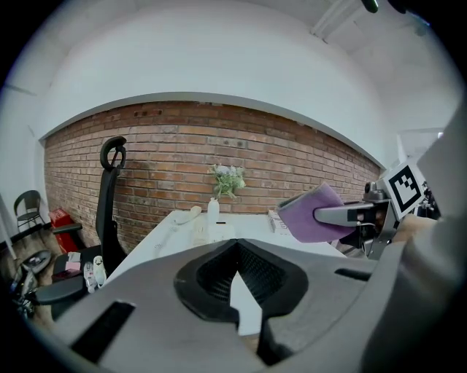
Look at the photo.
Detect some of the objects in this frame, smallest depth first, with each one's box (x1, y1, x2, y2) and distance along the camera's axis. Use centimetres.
- flower bouquet: [208, 165, 246, 199]; 54.0 cm
- white vase: [207, 197, 220, 225]; 55.9 cm

